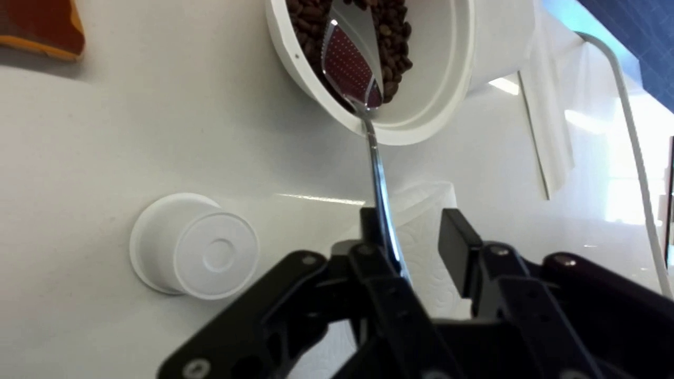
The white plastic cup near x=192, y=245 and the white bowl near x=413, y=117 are 14.8 cm apart.
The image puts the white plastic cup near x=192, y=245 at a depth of 15.5 cm.
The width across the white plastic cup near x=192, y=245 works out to 6.2 cm.
